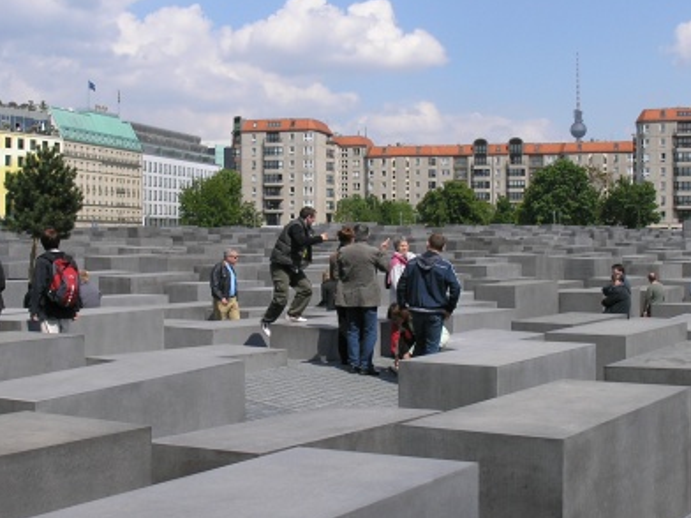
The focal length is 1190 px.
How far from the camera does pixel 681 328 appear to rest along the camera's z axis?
12.7 m

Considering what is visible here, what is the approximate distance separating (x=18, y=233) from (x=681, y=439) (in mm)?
38022

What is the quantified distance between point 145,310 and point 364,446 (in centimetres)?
751

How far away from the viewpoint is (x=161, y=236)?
47374 mm

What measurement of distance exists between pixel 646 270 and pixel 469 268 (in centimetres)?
488

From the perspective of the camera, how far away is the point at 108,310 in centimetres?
1337

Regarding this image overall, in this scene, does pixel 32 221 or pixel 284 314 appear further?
pixel 32 221

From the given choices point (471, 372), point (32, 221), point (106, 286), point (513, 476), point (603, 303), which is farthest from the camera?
point (32, 221)

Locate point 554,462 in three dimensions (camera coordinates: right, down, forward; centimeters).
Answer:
(101, 98, 578)

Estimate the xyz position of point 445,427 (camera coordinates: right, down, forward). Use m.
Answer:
(0.52, 0.87, 6.17)

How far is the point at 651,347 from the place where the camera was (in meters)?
12.1

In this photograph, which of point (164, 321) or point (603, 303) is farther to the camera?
point (603, 303)

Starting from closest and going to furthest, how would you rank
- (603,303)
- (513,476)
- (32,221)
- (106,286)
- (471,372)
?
(513,476)
(471,372)
(603,303)
(106,286)
(32,221)

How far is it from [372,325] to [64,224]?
23.8m

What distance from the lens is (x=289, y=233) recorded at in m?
14.8

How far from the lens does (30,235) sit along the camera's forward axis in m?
39.8

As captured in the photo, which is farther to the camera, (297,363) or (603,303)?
(603,303)

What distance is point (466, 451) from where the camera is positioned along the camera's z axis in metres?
6.07

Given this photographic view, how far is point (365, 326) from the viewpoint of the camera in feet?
45.2

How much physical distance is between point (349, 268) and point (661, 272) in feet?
48.3

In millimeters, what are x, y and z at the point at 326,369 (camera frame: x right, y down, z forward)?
(-218, 1306, 14169)

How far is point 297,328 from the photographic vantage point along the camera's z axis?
1516cm

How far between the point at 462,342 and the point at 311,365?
2.11m
